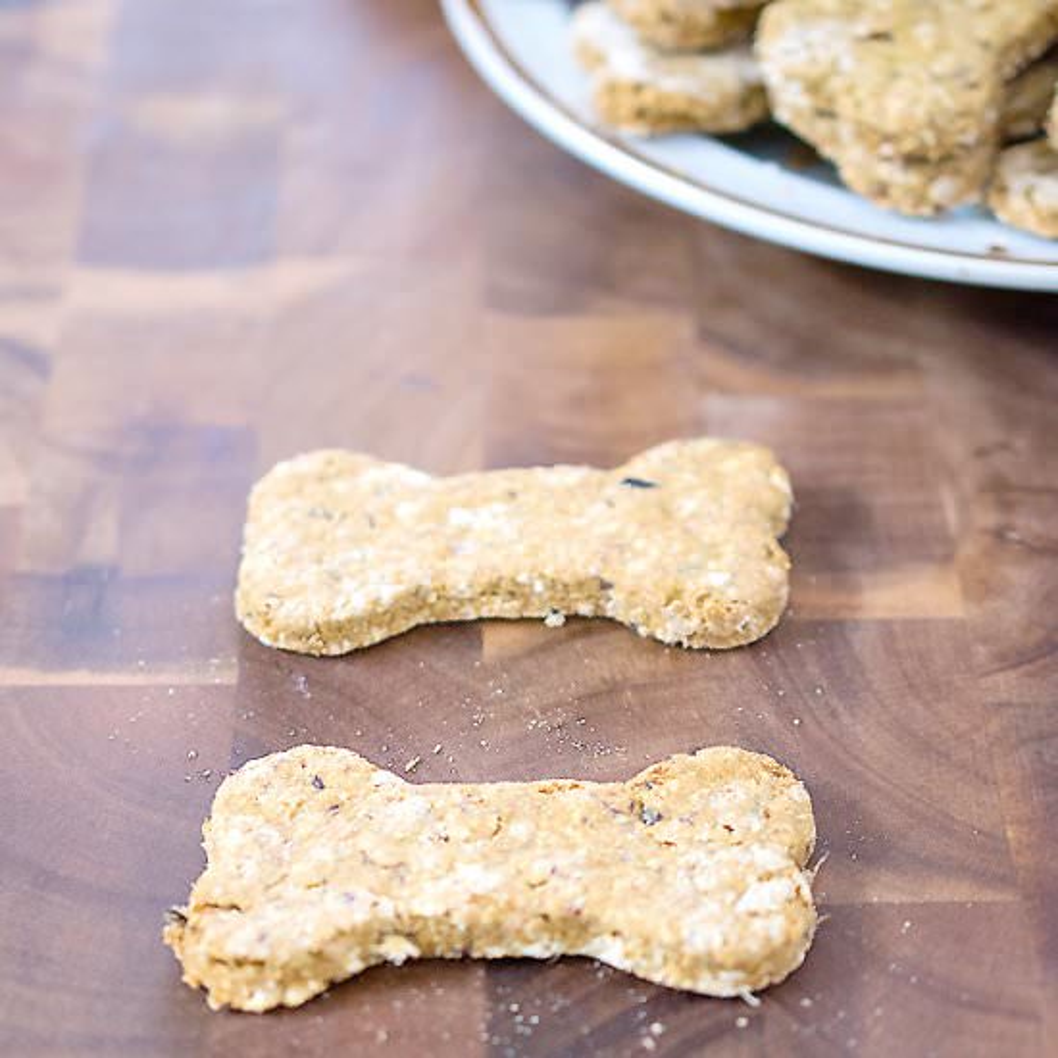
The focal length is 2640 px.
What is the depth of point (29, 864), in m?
0.377
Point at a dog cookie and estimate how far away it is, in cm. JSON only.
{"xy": [499, 874], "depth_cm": 36.0}
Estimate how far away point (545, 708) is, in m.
0.393
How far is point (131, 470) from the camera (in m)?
0.430
